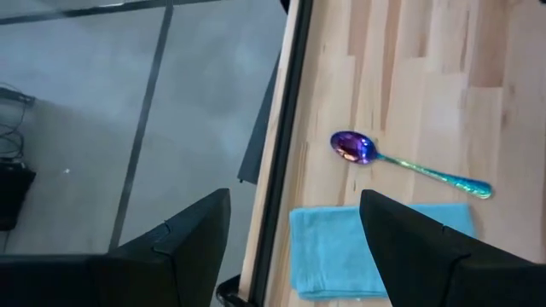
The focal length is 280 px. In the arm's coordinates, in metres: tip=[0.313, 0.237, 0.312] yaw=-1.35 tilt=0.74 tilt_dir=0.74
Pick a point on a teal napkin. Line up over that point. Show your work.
Teal napkin: at (334, 274)
Where the gripper would land: (376, 224)
Offset right in the picture: about -0.061 m
Offset up in the picture: about -0.065 m
Picture right, in the arm's axes = (cos(yaw), sin(yaw)) = (cos(-1.35), sin(-1.35)) = (0.219, -0.976)
Picture up, in the arm's axes = (-sin(yaw), cos(yaw)) = (0.976, 0.219)
Move = offset right * picture right + offset up * picture up = -0.061 * (0.219, -0.976) + (-0.065) * (0.976, 0.219) = (-0.077, 0.045) m
Target = tip + move = (0.313, 0.237) + (-0.077, 0.045) = (0.236, 0.282) m
Length of the move = sqrt((-0.077)^2 + 0.045^2) = 0.089 m
Lined up before the move (within 0.02 m)? 0.089 >= 0.02, so no
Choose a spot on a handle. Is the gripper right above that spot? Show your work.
Handle: at (476, 188)
Where the gripper would land: (376, 224)
Offset right in the picture: about 0.122 m
Offset up in the picture: about 0.042 m
Picture right, in the arm's axes = (cos(yaw), sin(yaw)) = (cos(-1.35), sin(-1.35)) = (0.219, -0.976)
Picture up, in the arm's axes = (-sin(yaw), cos(yaw)) = (0.976, 0.219)
Move = offset right * picture right + offset up * picture up = 0.122 * (0.219, -0.976) + 0.042 * (0.976, 0.219) = (0.068, -0.110) m
Target = tip + move = (0.313, 0.237) + (0.068, -0.110) = (0.381, 0.127) m
Length of the move = sqrt(0.068^2 + (-0.110)^2) = 0.129 m
Lined up (within 0.02 m)? 0.129 >= 0.02, so no
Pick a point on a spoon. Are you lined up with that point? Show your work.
Spoon: at (353, 145)
Where the gripper would land: (376, 224)
Offset right in the picture: about -0.017 m
Offset up in the picture: about 0.107 m
Picture right, in the arm's axes = (cos(yaw), sin(yaw)) = (cos(-1.35), sin(-1.35)) = (0.219, -0.976)
Picture up, in the arm's axes = (-sin(yaw), cos(yaw)) = (0.976, 0.219)
Move = offset right * picture right + offset up * picture up = -0.017 * (0.219, -0.976) + 0.107 * (0.976, 0.219) = (0.101, 0.040) m
Target = tip + move = (0.313, 0.237) + (0.101, 0.040) = (0.414, 0.277) m
Length of the move = sqrt(0.101^2 + 0.040^2) = 0.109 m
Lined up (within 0.02 m)? 0.109 >= 0.02, so no
